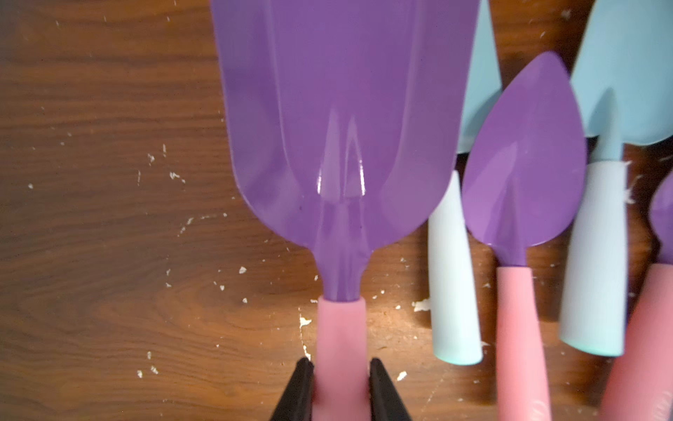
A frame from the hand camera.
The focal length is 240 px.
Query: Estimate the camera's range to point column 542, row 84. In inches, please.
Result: about 5.3in
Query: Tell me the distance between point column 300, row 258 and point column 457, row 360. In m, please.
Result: about 0.105m
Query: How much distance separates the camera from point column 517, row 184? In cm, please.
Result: about 14.8cm
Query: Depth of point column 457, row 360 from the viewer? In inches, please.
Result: about 5.0in
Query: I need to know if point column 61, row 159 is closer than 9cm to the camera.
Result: nope
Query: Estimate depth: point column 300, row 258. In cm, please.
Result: about 15.8cm
